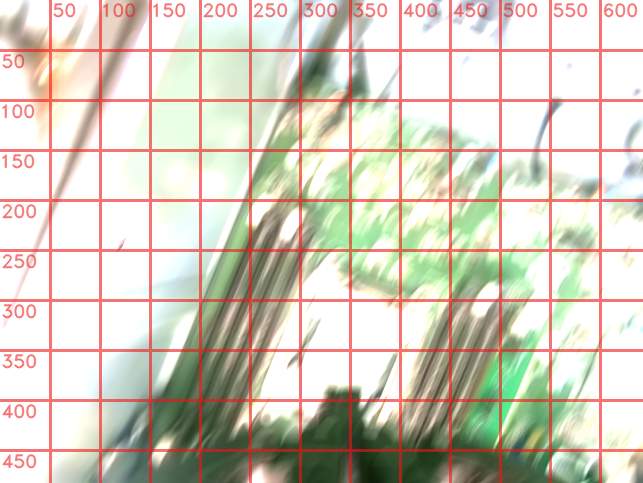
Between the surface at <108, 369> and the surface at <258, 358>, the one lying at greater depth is the surface at <258, 358>.
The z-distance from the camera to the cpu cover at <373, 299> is 23cm.
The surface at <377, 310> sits 23cm from the camera.
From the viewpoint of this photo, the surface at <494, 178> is 24cm away.
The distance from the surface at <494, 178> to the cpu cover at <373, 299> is 10cm.
